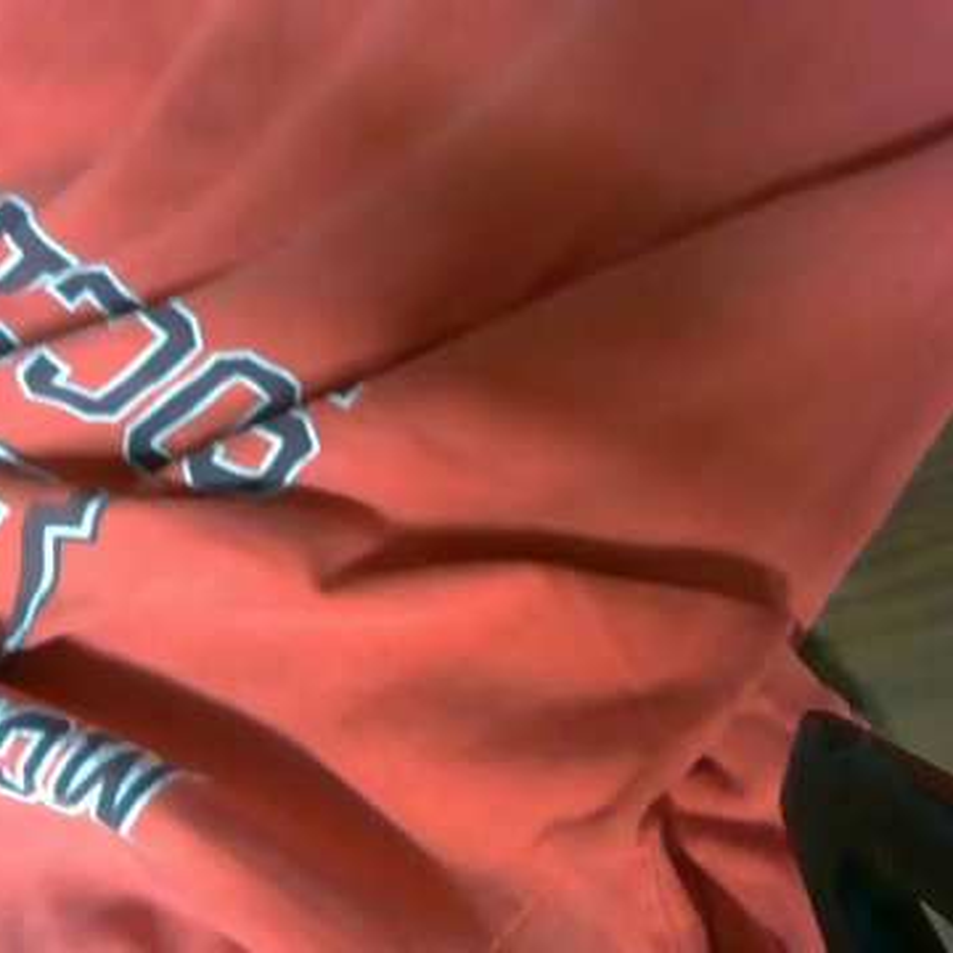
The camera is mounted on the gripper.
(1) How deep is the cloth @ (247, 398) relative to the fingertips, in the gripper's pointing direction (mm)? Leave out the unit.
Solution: 147
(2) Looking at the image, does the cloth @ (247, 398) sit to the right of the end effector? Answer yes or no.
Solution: no
